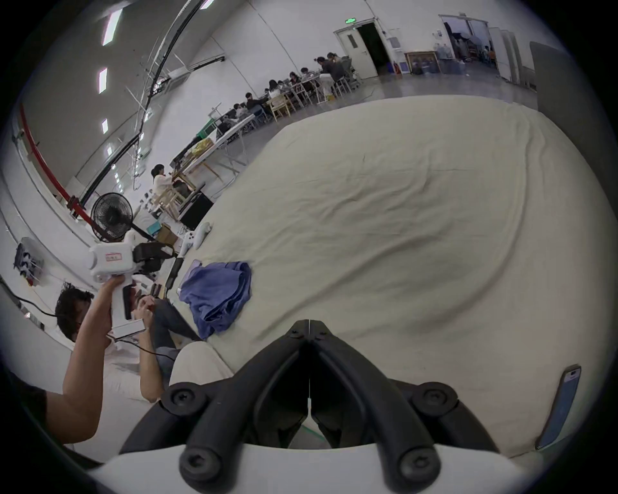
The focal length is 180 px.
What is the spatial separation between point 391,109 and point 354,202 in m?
0.724

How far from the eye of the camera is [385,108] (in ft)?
2.407

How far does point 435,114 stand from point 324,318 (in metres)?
0.886

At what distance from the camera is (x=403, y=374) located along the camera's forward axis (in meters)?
0.201

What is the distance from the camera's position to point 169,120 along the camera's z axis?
19.021 ft

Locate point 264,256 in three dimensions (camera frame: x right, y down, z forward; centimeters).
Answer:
(-11.8, 2.4, 47.8)

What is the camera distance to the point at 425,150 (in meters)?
0.429

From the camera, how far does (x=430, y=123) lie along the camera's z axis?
0.497 metres

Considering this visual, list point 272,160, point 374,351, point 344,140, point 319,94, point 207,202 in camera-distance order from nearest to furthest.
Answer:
point 374,351 < point 344,140 < point 272,160 < point 207,202 < point 319,94

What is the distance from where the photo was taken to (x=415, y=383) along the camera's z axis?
185 mm

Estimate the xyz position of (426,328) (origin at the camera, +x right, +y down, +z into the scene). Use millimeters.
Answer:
(177, 123, 221)

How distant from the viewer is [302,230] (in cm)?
46.7

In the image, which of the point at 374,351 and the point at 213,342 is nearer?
the point at 374,351

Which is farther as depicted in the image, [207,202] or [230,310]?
[207,202]

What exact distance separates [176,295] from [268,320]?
0.526 metres

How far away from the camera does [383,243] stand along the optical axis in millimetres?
339

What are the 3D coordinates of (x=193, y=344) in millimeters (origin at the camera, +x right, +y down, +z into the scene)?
(-295, 247, 365)

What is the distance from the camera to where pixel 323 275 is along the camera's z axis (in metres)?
0.364

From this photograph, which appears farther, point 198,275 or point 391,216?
point 198,275

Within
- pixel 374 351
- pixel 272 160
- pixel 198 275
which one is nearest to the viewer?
pixel 374 351

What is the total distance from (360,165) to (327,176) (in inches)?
4.48

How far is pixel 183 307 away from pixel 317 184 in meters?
0.634

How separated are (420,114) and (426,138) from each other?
27.1cm
